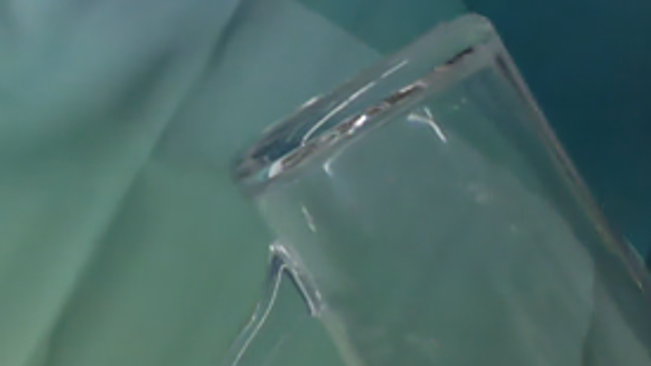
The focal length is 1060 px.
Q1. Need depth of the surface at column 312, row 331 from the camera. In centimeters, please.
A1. About 46.2 centimeters.

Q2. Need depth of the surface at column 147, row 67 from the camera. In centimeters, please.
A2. About 49.2 centimeters.

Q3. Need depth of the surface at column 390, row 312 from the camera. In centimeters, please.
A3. About 44.7 centimeters.

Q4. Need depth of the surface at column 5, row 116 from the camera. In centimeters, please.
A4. About 48.2 centimeters.

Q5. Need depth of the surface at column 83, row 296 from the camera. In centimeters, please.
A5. About 46.1 centimeters.

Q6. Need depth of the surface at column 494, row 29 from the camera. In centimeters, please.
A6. About 49.8 centimeters.

